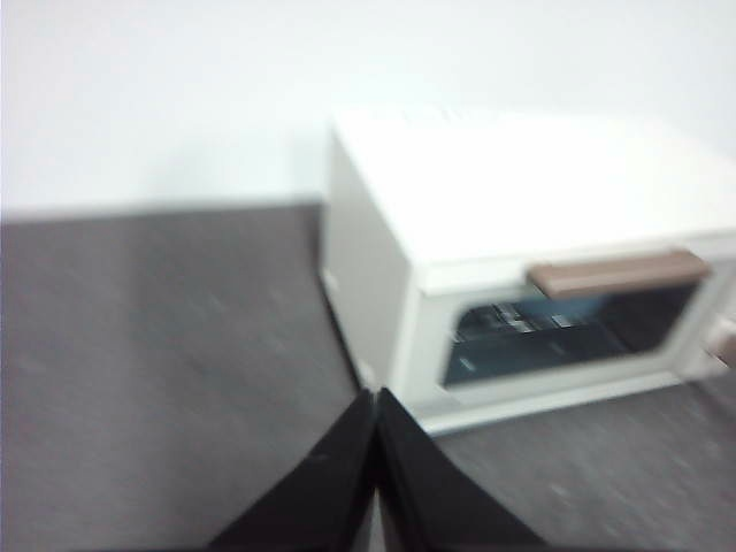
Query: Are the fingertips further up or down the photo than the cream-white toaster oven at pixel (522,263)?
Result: Down
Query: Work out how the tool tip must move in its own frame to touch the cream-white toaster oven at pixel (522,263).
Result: 94 mm right, 41 mm down and 218 mm forward
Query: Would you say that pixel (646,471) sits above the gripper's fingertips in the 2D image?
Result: No
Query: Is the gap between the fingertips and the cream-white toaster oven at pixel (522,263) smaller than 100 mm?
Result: No
